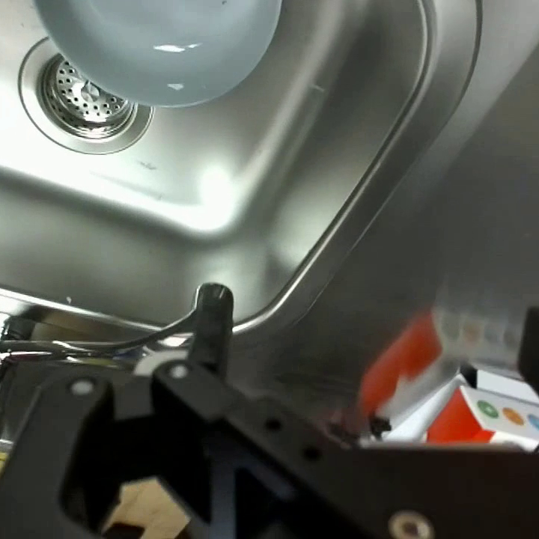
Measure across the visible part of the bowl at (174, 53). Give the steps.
Actual size: about 16.8 cm
Edge pixels: (61, 53), (264, 53)
Apparent size = 264 - 61 = 203 px
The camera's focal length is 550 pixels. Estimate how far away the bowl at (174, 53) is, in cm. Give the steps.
Depth = focal length * actual size / apparent size = 550 * 16.8 / 203 = 45.5 cm
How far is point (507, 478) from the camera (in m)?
0.089
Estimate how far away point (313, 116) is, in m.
0.557
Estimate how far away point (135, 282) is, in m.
0.584
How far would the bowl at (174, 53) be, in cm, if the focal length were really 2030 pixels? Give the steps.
Depth = focal length * actual size / apparent size = 2030 * 16.8 / 203 = 168.0 cm
